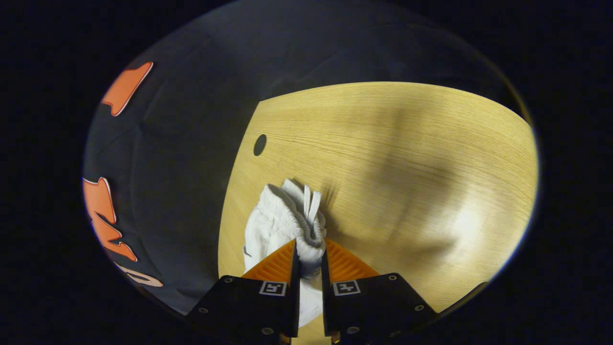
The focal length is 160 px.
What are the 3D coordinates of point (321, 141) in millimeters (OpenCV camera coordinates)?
(20, -56, 212)

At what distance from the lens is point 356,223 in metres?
0.152

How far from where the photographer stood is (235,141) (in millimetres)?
415

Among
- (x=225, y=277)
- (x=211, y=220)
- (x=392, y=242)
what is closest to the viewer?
(x=225, y=277)

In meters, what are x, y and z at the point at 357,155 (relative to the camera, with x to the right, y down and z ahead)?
(0.057, -0.027, 0.170)

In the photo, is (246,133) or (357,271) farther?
(246,133)

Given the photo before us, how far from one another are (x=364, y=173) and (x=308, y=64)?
17.68 inches

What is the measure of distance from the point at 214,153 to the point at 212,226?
287 mm

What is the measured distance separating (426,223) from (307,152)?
0.617 ft

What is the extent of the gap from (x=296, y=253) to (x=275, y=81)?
1.633 ft

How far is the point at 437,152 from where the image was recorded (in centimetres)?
10.6

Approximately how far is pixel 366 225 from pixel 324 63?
52.2cm

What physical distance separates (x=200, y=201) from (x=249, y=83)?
0.422 meters

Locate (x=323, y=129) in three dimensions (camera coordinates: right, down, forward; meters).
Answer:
(0.022, -0.078, 0.215)

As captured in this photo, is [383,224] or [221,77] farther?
[221,77]

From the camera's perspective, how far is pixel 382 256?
12.1 centimetres

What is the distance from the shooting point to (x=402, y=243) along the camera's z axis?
0.368 ft

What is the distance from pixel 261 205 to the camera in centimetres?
19.5

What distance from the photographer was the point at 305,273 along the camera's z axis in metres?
0.097

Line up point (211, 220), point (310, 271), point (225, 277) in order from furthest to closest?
point (211, 220), point (310, 271), point (225, 277)

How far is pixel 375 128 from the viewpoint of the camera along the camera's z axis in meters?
0.159

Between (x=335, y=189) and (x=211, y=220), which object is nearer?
(x=335, y=189)

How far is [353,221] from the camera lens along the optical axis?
6.10 inches
